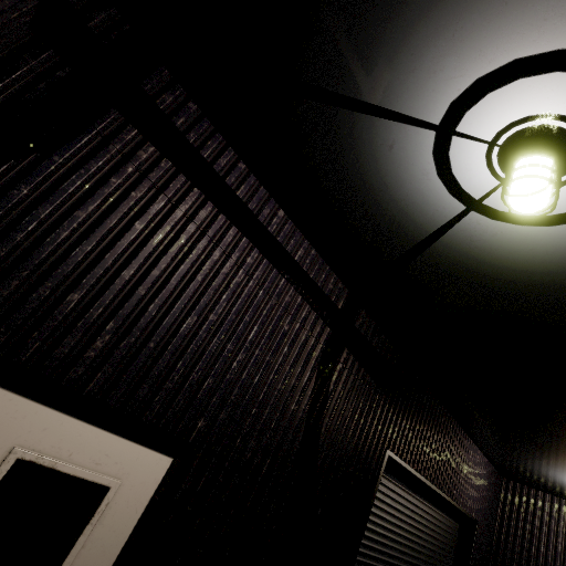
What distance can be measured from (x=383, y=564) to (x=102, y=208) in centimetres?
677

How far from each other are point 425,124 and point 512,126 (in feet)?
1.67

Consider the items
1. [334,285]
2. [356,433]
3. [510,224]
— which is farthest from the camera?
[356,433]

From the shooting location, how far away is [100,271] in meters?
2.66

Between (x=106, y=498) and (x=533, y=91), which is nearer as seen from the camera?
(x=533, y=91)

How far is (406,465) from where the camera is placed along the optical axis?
225 inches

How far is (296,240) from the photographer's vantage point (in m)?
3.98

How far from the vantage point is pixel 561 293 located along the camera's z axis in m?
2.87

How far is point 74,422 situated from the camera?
8.79ft

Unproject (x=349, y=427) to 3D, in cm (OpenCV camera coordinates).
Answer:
(90, 190, 474)

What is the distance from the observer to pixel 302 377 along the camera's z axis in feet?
13.4

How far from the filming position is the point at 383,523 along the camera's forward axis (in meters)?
5.89

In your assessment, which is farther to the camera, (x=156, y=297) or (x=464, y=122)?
(x=156, y=297)

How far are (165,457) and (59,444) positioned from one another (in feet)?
2.74

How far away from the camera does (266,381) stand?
148 inches

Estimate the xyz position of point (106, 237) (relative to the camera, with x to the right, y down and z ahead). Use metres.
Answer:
(-1.28, -0.35, 2.67)

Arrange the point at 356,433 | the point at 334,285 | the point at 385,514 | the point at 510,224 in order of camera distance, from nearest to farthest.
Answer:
the point at 510,224 → the point at 334,285 → the point at 356,433 → the point at 385,514

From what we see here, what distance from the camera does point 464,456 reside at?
7.59 metres

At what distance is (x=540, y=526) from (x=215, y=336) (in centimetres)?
1017

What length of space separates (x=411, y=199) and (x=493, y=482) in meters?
9.55

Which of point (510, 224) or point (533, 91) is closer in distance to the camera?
point (533, 91)

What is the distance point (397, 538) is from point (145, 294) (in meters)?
6.28

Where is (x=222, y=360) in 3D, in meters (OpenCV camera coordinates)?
(-0.55, 0.71, 3.38)
